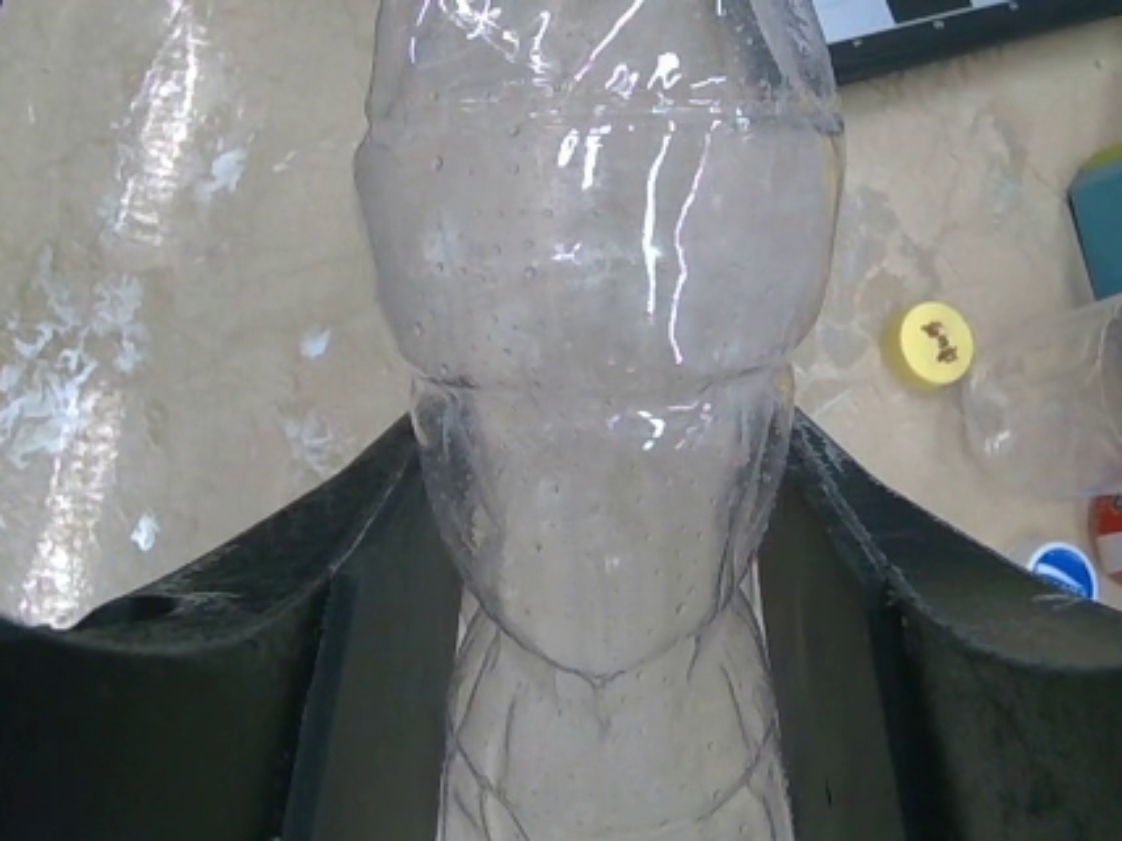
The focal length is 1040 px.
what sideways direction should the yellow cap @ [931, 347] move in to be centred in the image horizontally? left
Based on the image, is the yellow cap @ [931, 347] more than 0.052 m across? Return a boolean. False
